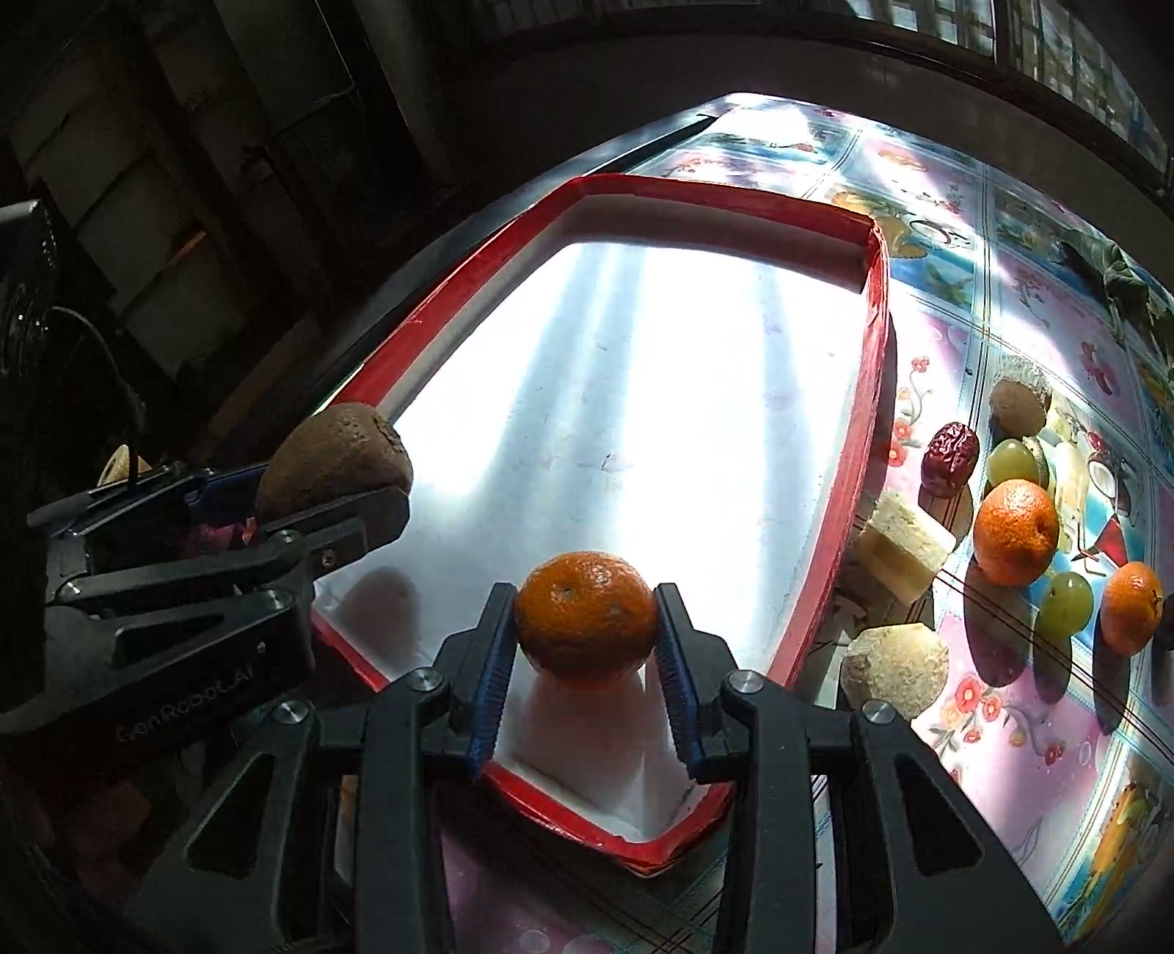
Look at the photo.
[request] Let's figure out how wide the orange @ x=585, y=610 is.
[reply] Roughly 3.4 centimeters.
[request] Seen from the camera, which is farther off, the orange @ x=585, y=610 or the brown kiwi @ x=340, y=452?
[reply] The brown kiwi.
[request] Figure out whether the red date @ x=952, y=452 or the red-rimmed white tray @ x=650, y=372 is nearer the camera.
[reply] The red date is closest.
